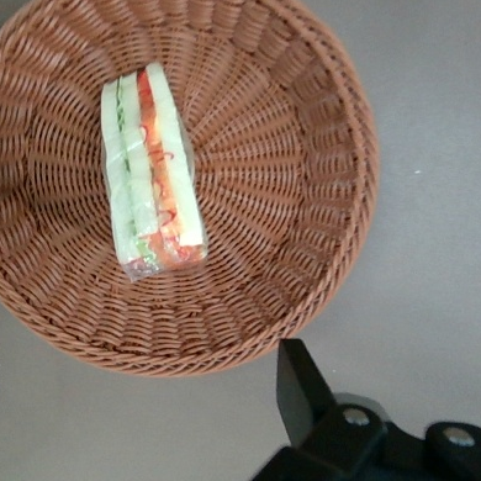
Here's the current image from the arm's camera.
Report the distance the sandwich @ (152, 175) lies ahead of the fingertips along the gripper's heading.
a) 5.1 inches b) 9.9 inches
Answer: a
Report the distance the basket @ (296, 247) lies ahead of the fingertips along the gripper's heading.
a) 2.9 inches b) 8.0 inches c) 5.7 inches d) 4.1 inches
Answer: b
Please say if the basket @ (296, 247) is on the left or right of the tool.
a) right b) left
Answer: a
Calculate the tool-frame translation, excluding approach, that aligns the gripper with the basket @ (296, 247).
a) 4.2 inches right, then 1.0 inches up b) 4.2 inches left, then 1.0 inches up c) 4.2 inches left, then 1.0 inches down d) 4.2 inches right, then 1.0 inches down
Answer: d
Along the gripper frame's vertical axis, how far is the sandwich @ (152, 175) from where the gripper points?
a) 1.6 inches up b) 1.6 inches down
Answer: a
